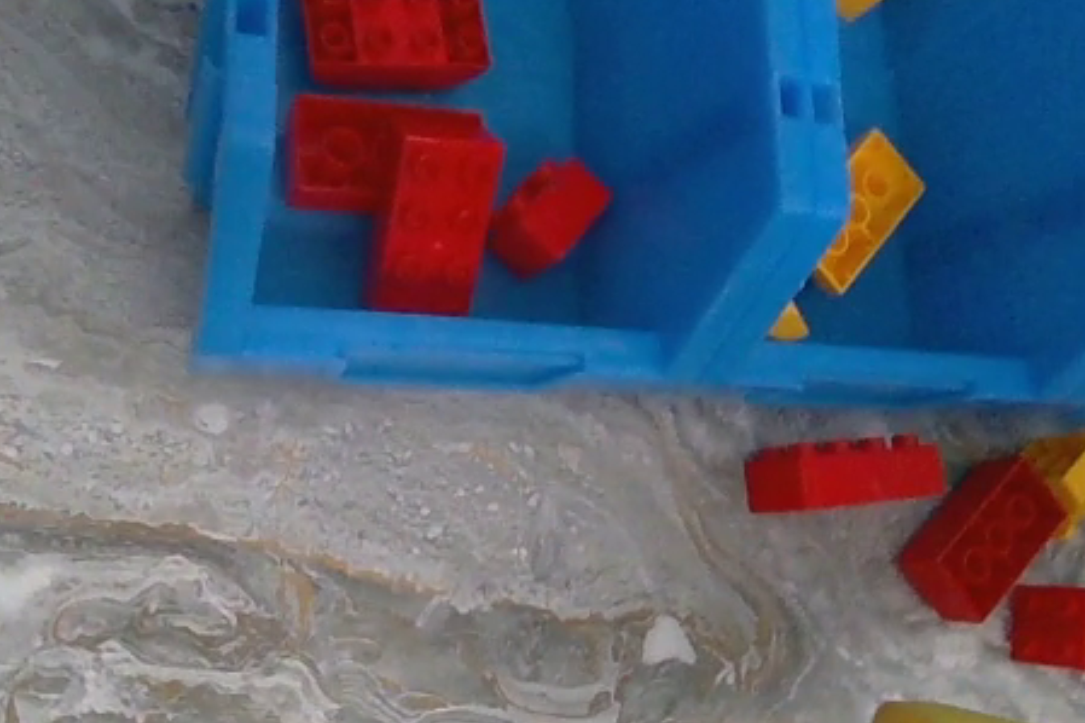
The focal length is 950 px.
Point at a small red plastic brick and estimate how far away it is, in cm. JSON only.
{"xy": [967, 554], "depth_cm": 35.9}
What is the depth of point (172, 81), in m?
0.316
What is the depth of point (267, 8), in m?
0.211
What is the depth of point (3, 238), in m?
0.293
